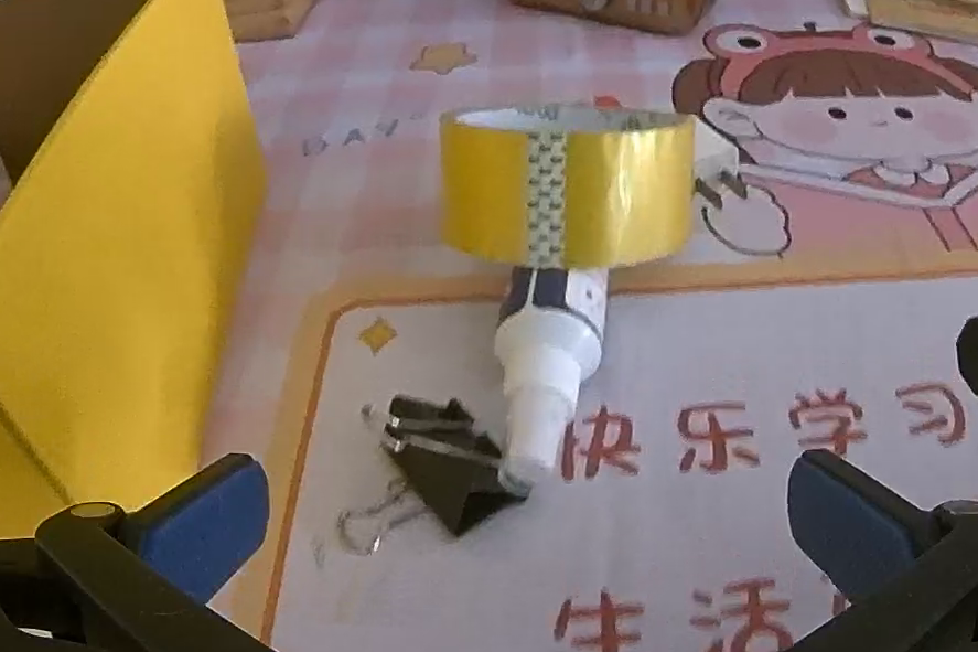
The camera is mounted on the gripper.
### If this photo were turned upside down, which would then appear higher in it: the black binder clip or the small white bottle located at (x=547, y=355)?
The black binder clip

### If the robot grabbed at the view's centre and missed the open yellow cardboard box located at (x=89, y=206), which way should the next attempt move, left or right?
Left

